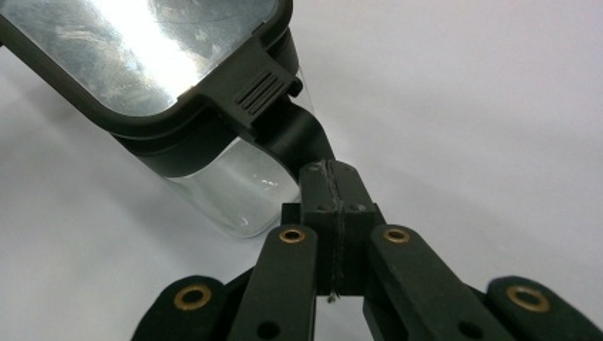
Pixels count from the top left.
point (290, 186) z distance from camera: 17.5 cm.
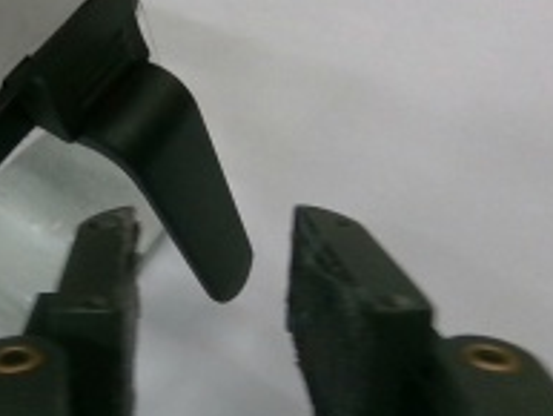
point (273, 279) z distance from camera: 16.6 cm.
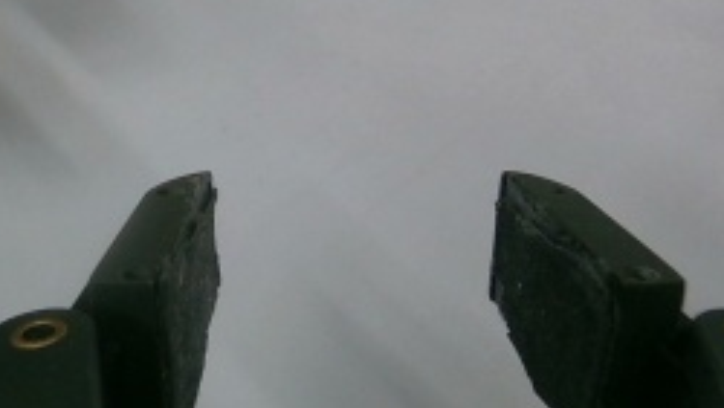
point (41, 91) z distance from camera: 20.4 cm.
